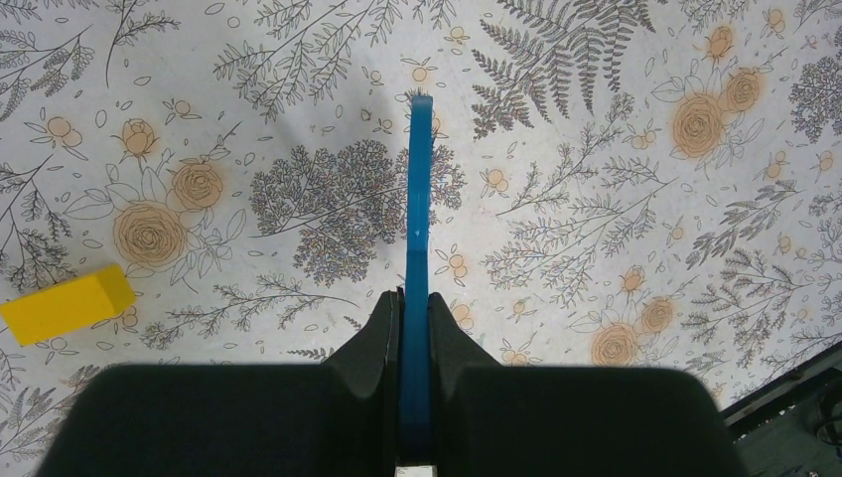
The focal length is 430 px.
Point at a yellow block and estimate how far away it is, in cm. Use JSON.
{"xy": [85, 300], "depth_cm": 22.6}
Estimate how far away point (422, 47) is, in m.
0.256
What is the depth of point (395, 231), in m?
0.275
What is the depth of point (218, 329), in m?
0.267
